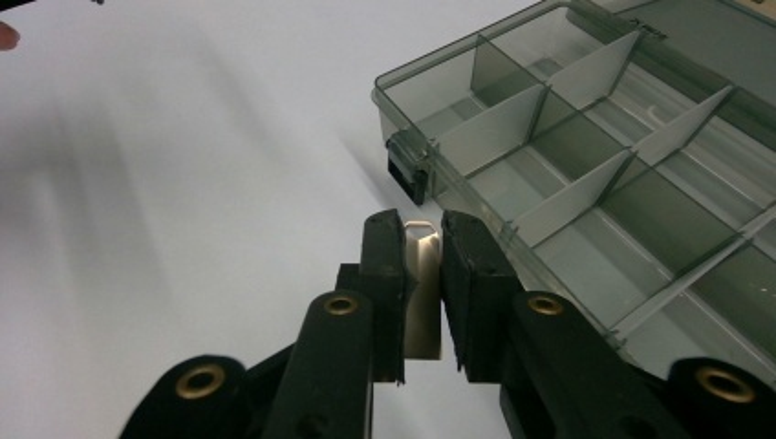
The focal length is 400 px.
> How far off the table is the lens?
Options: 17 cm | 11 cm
17 cm
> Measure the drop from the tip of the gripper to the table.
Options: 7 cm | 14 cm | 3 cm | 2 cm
7 cm
